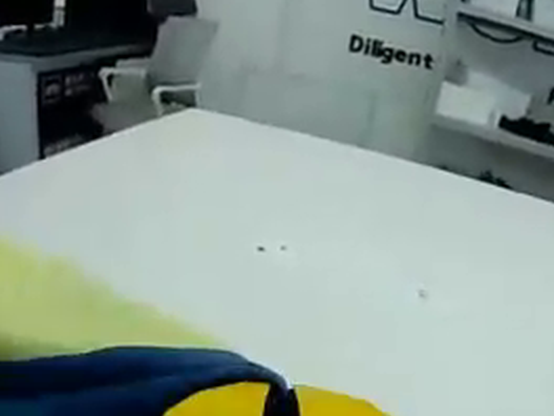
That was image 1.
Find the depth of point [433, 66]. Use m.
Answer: 2.47
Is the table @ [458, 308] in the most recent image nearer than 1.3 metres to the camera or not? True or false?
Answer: True
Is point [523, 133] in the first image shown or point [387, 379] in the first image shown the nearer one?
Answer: point [387, 379] in the first image shown
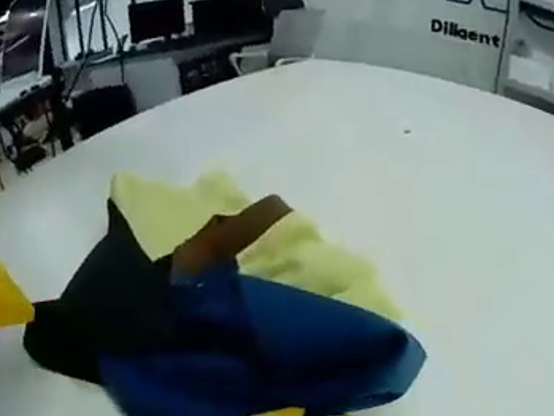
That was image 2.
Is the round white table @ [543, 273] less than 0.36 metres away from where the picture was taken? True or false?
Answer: True
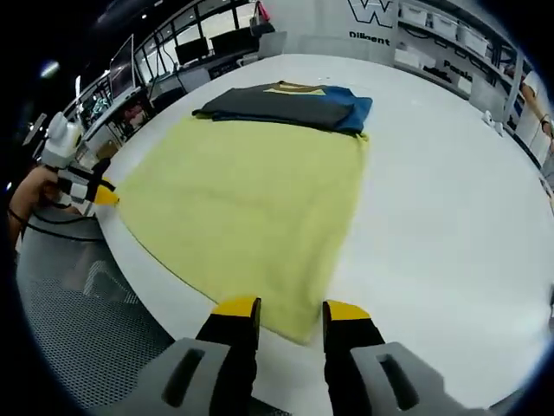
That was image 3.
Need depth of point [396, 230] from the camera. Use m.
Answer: 0.14
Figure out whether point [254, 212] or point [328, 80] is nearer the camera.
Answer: point [254, 212]
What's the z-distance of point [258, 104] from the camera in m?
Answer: 0.29
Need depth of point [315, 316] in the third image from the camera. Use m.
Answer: 0.11
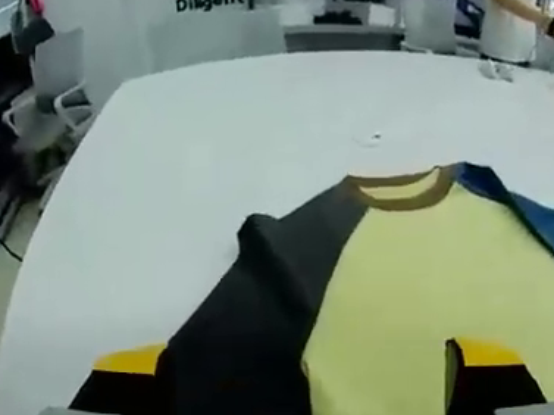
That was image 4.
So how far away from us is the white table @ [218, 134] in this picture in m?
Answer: 0.46
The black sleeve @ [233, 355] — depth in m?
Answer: 0.19
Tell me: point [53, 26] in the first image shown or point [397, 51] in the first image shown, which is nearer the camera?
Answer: point [397, 51] in the first image shown
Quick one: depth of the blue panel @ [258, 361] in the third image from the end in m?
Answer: 0.12
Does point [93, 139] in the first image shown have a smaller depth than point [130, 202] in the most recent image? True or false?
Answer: False
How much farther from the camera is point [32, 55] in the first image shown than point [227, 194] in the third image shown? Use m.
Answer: 1.70
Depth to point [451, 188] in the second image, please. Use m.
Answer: 0.32
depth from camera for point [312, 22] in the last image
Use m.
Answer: 1.86
